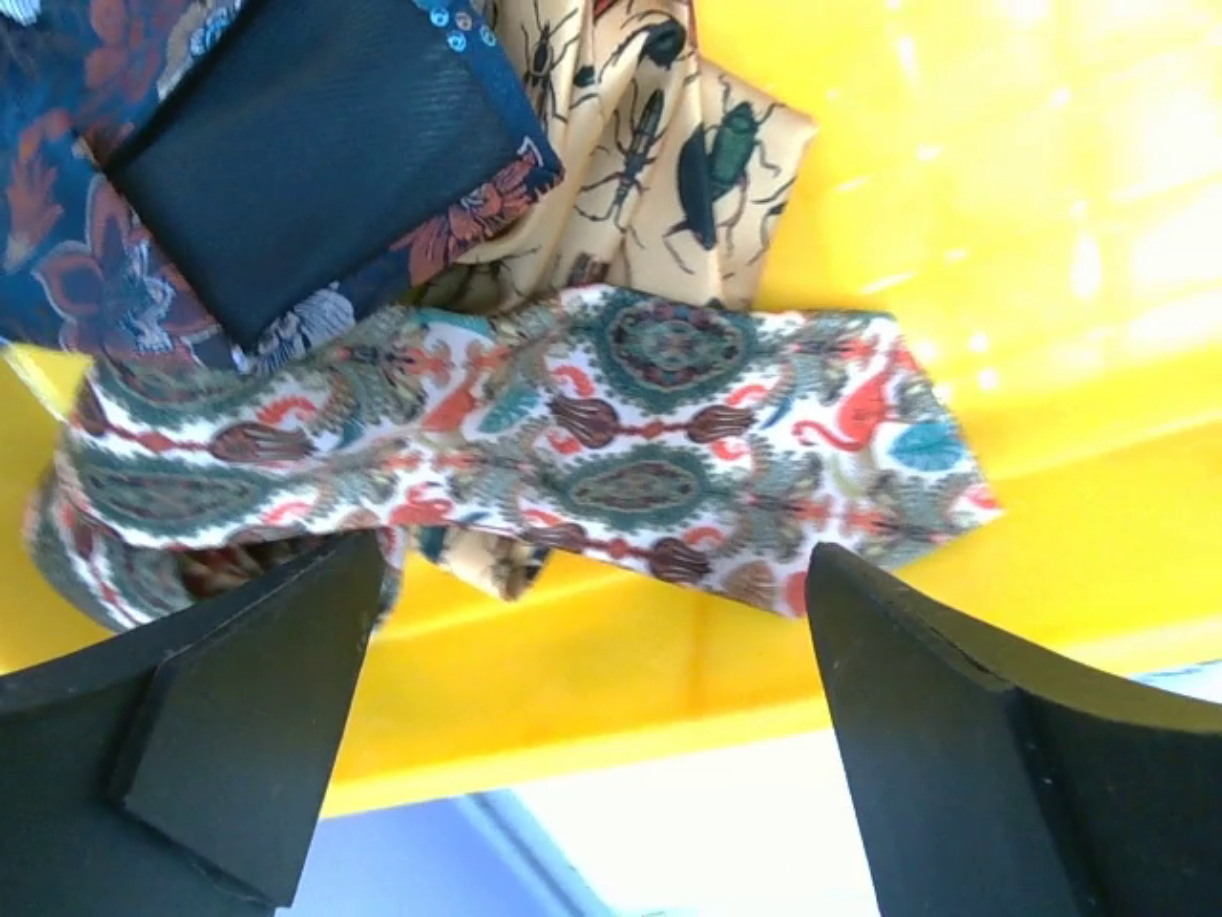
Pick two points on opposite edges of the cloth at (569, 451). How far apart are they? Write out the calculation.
True size ≈ 20.6 cm
Edges: (54, 462), (963, 444)
Size in the image = √((963 - 54)² + (462 - 444)²) = 909 px
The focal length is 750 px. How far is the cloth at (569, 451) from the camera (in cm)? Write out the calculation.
Distance = focal length × true size / size in the image = 750 × 20.6 / 909 = 17.0 cm
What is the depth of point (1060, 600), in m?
0.15
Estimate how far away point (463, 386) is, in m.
0.16
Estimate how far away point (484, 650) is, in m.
0.22
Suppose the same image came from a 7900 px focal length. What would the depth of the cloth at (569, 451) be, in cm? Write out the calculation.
Distance = focal length × true size / size in the image = 7900 × 20.6 / 909 = 179.0 cm
